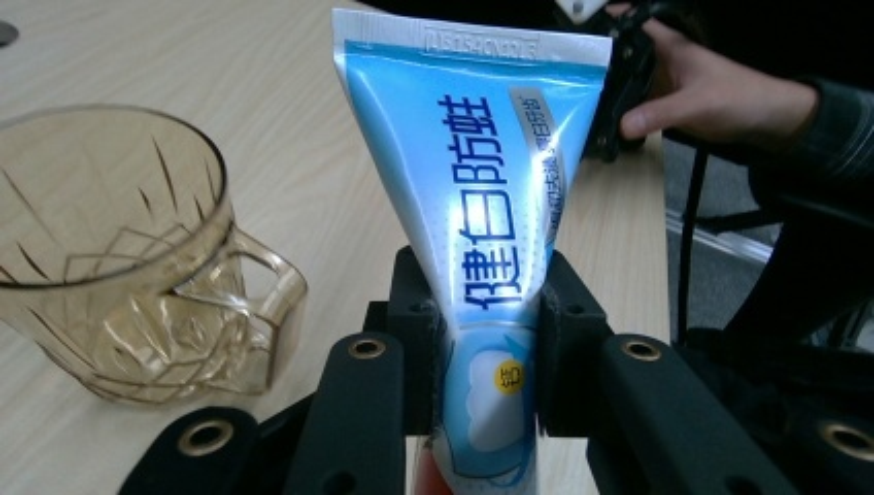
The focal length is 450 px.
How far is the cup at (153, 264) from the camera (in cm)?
18.2
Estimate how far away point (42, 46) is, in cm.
32.5
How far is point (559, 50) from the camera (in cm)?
9.7
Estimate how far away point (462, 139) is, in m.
0.091
